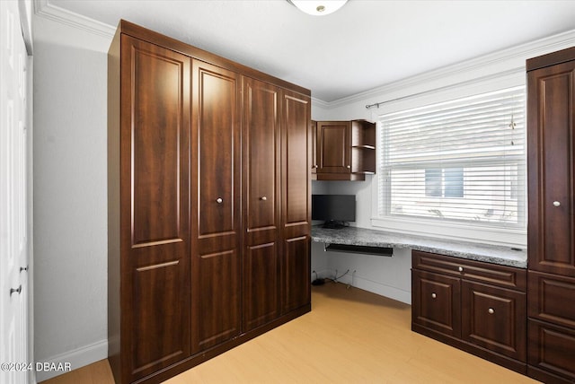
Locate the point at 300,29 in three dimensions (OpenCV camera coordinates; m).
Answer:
(0.10, -1.27, 2.22)

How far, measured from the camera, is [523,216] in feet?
8.41

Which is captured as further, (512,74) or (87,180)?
(512,74)

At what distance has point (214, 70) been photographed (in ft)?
7.41

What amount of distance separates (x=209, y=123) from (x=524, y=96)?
2.77 meters

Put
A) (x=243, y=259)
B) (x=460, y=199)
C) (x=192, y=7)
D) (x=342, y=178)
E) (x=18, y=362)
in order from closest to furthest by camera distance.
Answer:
(x=18, y=362) < (x=192, y=7) < (x=243, y=259) < (x=460, y=199) < (x=342, y=178)

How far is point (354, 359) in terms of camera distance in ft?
7.43

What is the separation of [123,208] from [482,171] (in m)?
3.15

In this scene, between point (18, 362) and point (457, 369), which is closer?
point (18, 362)

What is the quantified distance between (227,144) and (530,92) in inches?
89.6

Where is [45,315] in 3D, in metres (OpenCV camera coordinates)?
(-1.70, 0.87, 2.01)

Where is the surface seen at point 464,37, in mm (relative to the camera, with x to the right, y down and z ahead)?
(1451, -1274, 2346)

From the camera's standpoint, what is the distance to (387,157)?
3602mm

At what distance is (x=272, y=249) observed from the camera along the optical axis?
2.69 metres

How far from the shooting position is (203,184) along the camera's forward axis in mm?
2189

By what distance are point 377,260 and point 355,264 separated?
364 millimetres

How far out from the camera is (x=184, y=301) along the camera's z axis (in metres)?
2.10

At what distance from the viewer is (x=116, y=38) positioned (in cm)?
190

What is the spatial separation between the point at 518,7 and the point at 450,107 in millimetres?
1146

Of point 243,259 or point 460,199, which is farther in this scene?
point 460,199

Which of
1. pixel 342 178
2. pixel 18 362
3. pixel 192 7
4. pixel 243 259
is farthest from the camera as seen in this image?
pixel 342 178

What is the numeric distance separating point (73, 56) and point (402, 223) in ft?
11.5

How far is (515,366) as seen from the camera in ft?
6.88
